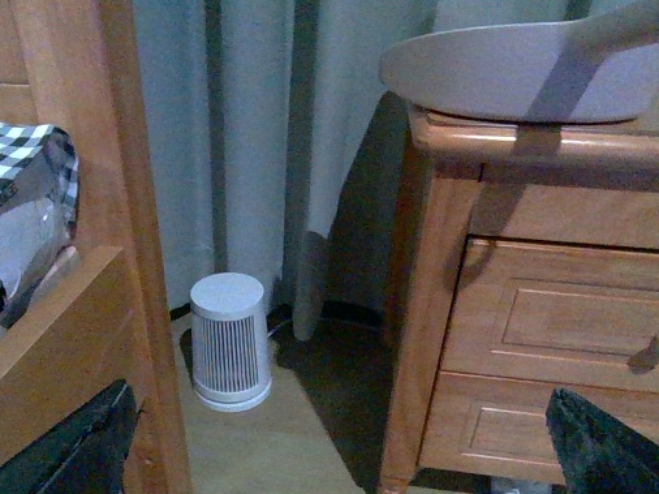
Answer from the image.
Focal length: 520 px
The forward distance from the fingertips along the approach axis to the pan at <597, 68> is 28.0 cm.
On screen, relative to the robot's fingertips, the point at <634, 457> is lower.
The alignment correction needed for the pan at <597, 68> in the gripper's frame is 18.6 cm right and 2.9 cm up.
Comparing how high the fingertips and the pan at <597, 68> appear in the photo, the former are lower.
